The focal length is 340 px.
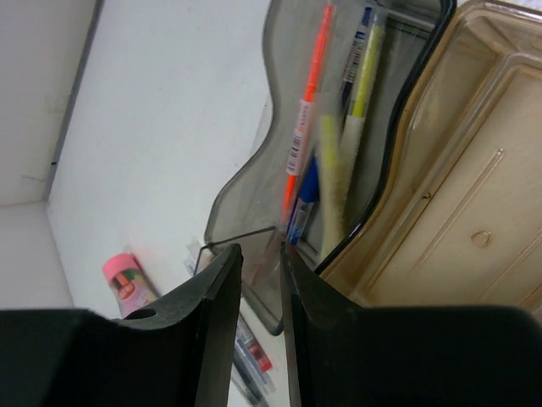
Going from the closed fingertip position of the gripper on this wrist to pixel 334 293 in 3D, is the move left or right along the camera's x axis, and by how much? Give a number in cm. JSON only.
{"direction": "right", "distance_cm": 2.2}

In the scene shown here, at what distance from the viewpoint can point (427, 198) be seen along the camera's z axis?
0.172m

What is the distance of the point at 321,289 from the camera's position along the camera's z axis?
9.1cm

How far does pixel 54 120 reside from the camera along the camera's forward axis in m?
0.604

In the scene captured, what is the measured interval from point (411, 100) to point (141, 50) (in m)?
0.339

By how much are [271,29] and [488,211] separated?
5.14 inches

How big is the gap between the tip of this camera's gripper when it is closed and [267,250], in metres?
0.108

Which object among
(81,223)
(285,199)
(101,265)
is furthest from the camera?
(81,223)

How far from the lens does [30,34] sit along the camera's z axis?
0.439 meters

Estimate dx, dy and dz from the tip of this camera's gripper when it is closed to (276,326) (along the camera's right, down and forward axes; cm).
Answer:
(0.7, 4.2, 2.0)

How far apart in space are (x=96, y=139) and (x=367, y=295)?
46.1cm

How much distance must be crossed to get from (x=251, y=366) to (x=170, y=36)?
31.8cm

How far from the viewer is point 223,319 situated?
10.5 centimetres

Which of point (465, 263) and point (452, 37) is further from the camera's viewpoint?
point (465, 263)

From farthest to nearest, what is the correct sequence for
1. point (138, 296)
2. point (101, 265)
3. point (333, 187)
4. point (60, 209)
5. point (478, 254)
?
point (60, 209), point (101, 265), point (138, 296), point (333, 187), point (478, 254)

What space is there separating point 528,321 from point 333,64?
165 millimetres

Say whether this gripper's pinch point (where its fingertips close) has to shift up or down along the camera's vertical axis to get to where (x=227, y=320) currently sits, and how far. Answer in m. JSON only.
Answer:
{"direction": "down", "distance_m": 0.019}

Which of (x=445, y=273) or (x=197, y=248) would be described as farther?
(x=197, y=248)

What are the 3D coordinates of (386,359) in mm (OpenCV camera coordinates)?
(10, 14, 31)

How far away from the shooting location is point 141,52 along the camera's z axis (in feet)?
1.178

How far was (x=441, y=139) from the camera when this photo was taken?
16.2cm

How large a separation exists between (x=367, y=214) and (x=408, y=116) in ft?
0.165

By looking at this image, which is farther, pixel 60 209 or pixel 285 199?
pixel 60 209

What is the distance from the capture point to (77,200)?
61.5cm

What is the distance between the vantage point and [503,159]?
147 mm

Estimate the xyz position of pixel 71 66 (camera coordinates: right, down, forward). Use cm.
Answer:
(-31.2, -21.6, 51.4)

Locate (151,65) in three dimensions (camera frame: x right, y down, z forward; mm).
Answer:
(-128, -147, 349)
